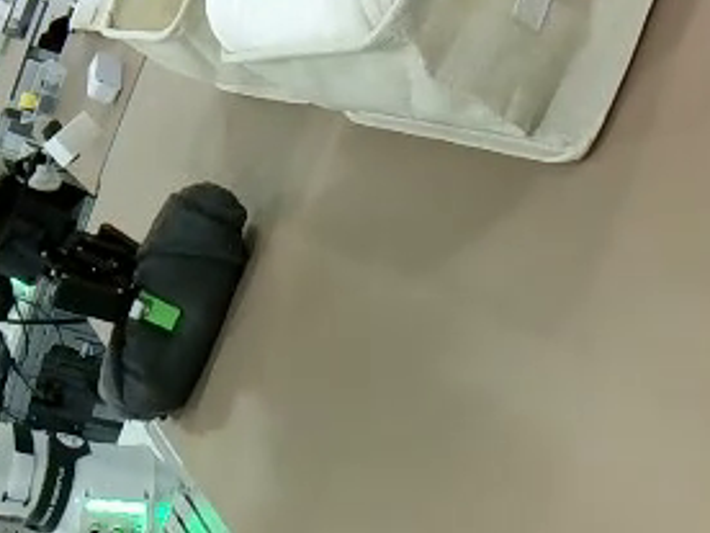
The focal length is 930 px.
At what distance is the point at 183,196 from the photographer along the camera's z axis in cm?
76.5

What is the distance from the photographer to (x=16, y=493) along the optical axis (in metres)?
1.05

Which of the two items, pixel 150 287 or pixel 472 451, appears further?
pixel 150 287

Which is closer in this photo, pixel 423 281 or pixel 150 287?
pixel 423 281

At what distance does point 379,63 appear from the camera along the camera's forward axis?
1.466 ft

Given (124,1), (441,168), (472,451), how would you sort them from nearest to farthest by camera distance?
(472,451), (441,168), (124,1)

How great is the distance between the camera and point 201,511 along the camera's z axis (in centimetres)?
102.4

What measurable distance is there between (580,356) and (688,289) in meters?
0.07

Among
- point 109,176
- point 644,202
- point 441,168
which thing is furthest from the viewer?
point 109,176

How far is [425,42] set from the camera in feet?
1.36

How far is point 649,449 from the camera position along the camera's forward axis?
38.4 centimetres

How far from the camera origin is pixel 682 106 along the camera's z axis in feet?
1.40

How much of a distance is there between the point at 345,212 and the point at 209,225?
0.14 metres

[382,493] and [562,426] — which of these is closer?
[562,426]

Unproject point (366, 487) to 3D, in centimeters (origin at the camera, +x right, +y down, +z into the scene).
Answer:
(0.7, 13.1, 54.4)

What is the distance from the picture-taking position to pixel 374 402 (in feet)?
1.85

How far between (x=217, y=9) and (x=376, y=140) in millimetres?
145

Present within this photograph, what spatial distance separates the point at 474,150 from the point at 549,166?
0.238ft

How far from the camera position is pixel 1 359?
7.115ft

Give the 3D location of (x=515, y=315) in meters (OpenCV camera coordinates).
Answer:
(0.084, 0.025, 0.484)

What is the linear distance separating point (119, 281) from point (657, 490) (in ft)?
1.64

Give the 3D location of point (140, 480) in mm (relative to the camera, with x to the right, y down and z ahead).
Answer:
(-268, 264, 1122)

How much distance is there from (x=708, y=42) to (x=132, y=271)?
0.51 m
